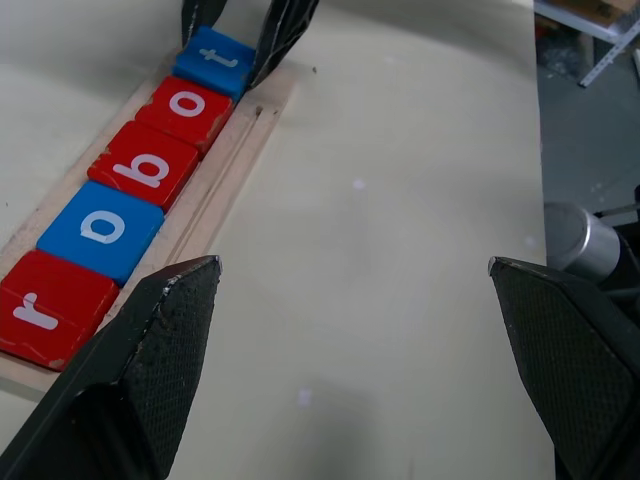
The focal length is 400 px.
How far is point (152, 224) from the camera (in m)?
0.141
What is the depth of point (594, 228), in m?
0.333
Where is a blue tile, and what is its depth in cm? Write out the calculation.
Position in the image: (103, 232)
Edge pixels: (62, 212), (146, 249)
Size in pixels = √((146 - 62)² + (249 - 212)²) = 92 px
True size ≈ 3.2 cm
Distance = focal length · true size / size in pixels = 400 · 3.2 / 92 = 13.9 cm
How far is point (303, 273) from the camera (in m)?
0.153
